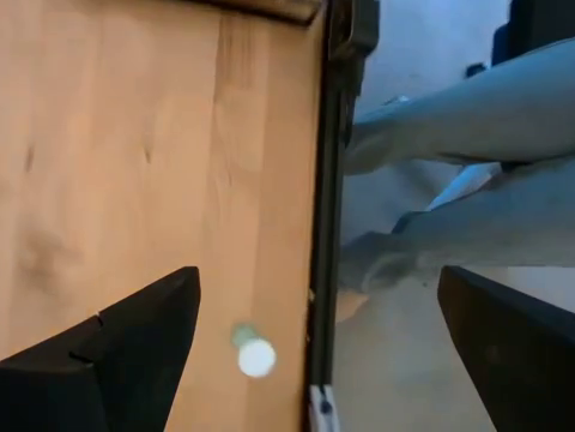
The distance from the camera to the tiny round white-capped bottle near 253,355 is 275 millimeters.
The distance from the camera to the spot at 310,228 is 361 millimeters.
The camera sees the black metal frame rail near 328,228 at a depth of 362 millimeters.
Between the spot at 152,288 and the spot at 2,54, the object deeper in the scene is the spot at 2,54.
Relative to the camera, the spot at 176,153 sits at a depth of 330 millimeters.
The estimated distance from the black metal frame rail near 328,228 to the tiny round white-capped bottle near 253,355 is 139 millimeters.
